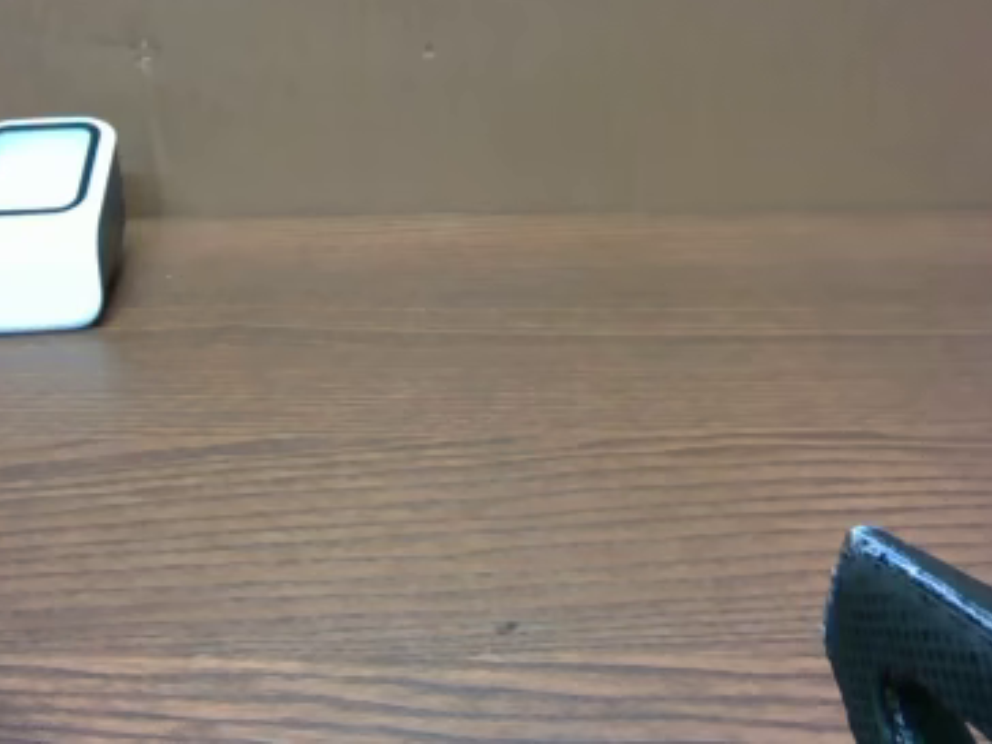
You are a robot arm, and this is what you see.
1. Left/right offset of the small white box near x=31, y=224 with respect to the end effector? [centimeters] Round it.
20 centimeters left
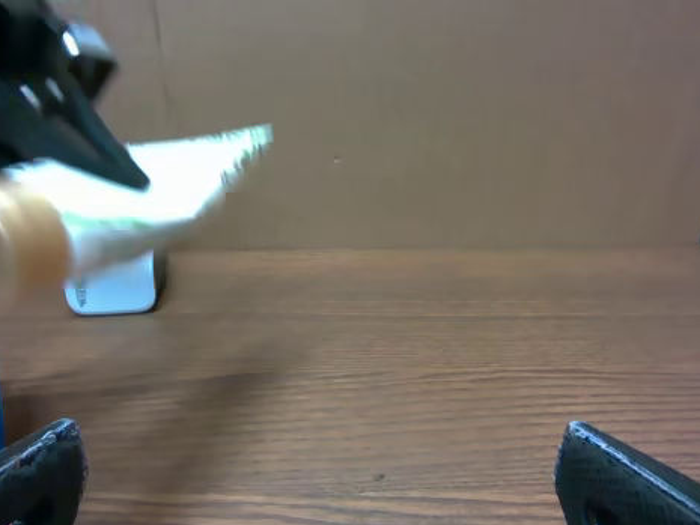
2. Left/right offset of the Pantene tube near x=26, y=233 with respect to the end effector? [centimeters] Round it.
11 centimeters left
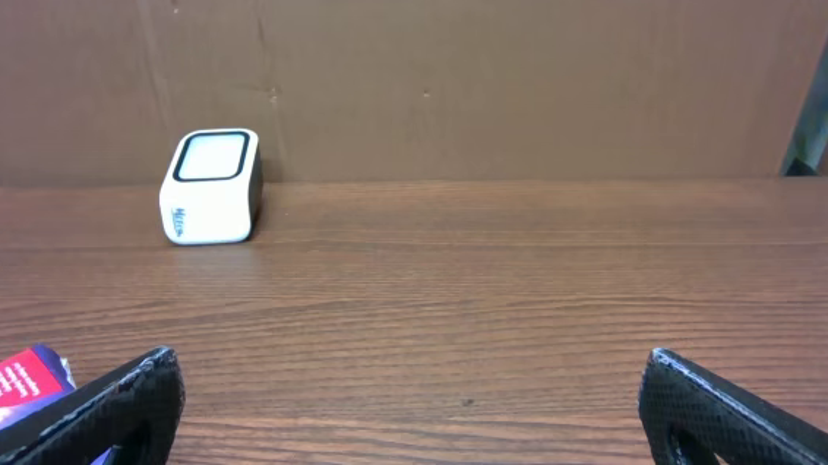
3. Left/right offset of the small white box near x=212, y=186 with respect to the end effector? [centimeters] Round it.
20 centimeters left
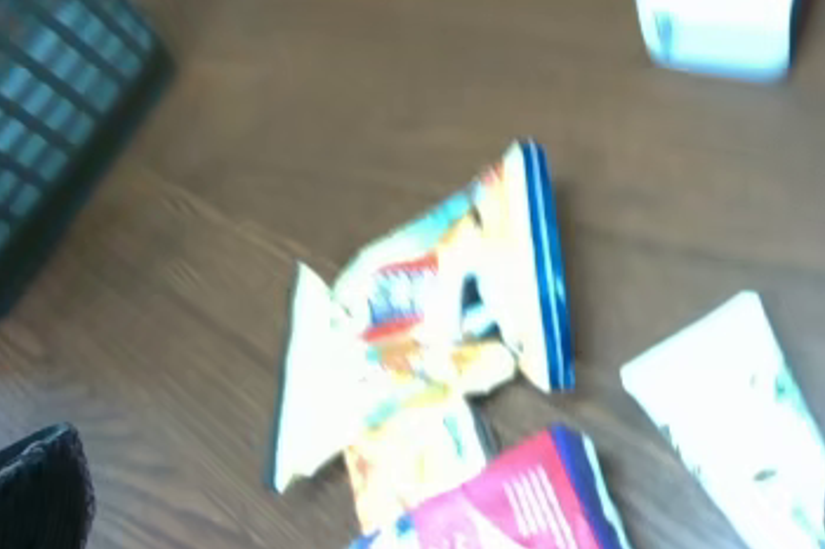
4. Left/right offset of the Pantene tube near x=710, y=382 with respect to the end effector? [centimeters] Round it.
12 centimeters right
